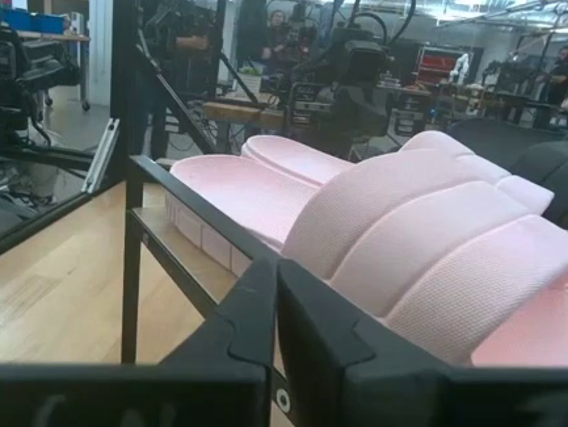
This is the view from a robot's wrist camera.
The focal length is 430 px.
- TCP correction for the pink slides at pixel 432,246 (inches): 2.0 right / 0.0 up
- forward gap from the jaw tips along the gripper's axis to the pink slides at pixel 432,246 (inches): 1.0
